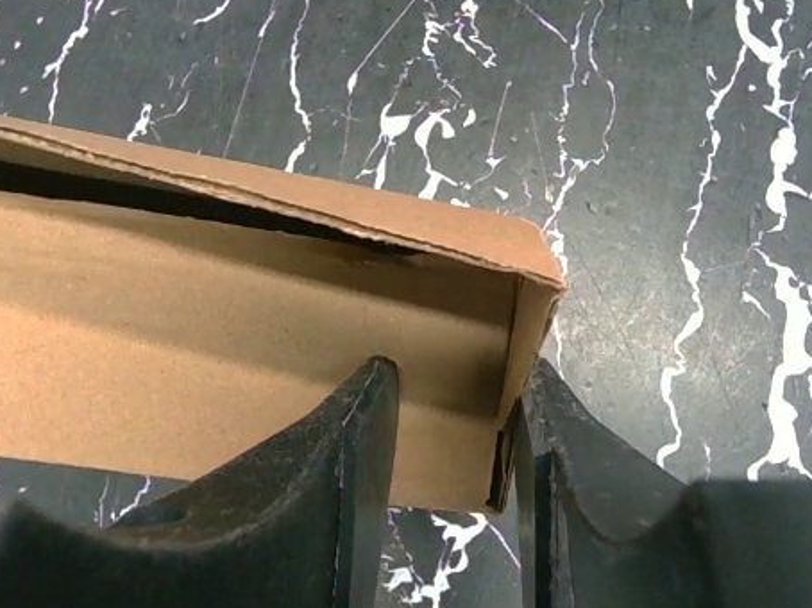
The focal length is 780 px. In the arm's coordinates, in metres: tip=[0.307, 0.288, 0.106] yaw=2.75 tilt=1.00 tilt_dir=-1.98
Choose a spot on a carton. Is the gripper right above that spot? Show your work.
Carton: pixel (90, 328)
Going straight down, the gripper lands at: (451, 375)
Error right in the picture ~ -0.071 m
Error up in the picture ~ 0.010 m
Picture right, in the arm's axes = (cos(yaw), sin(yaw)) = (cos(2.75), sin(2.75)) = (-0.924, 0.382)
Picture up, in the arm's axes = (-sin(yaw), cos(yaw)) = (-0.382, -0.924)
Move = error right * picture right + error up * picture up = -0.071 * (-0.924, 0.382) + 0.010 * (-0.382, -0.924) = (0.062, -0.036) m
Target = tip + move = (0.307, 0.288) + (0.062, -0.036) = (0.369, 0.252) m
Distance to move = sqrt(0.062**2 + (-0.036)**2) = 0.072 m
Lined up (within 0.02 m)? 0.072 >= 0.02, so no
